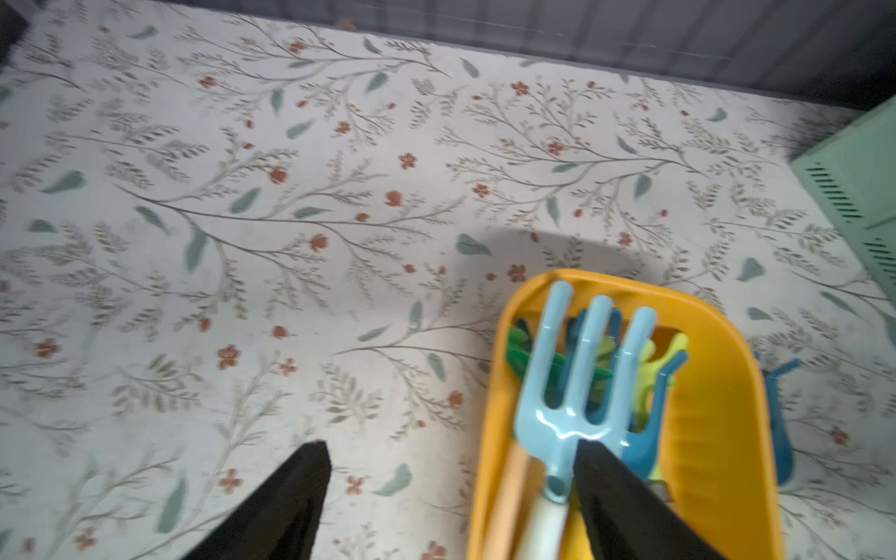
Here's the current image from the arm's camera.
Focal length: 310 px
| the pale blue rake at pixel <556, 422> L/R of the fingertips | Right |
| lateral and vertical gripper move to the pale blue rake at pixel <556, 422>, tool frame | Right 67 mm; down 71 mm |
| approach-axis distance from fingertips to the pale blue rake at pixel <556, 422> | 72 mm |
